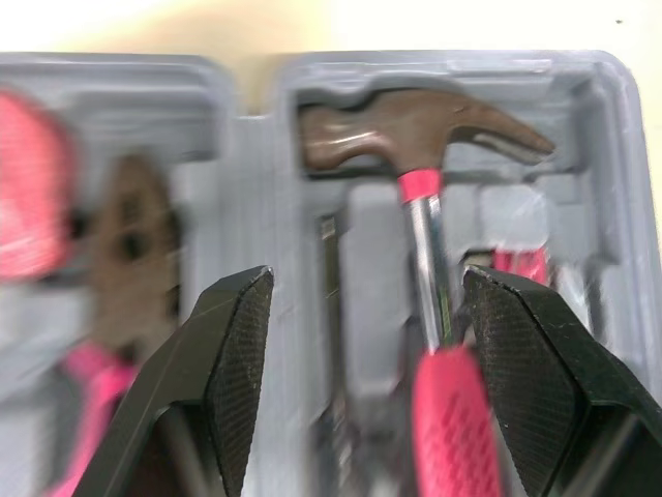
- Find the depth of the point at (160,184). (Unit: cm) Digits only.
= 12.0
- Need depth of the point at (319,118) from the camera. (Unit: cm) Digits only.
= 12.4
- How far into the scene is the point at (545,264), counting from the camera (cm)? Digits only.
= 12.5
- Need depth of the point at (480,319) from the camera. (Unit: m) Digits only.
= 0.106
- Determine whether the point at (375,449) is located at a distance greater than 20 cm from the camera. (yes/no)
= No.
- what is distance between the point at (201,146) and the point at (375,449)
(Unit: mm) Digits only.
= 107
